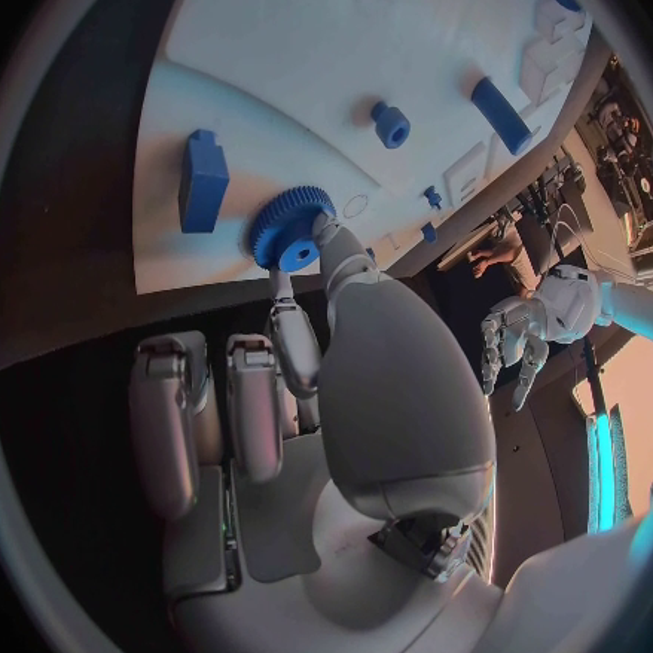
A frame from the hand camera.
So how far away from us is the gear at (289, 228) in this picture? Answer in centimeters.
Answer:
11.2 cm.
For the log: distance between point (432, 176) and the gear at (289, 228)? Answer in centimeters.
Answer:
Estimated: 14.6 cm.
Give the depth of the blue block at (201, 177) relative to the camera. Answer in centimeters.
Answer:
Looks like 4.6 cm.
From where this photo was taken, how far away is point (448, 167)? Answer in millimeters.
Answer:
Looks like 150 mm.
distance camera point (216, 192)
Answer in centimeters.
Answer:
Somewhere near 5.2 cm.
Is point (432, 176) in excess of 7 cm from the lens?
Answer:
Yes
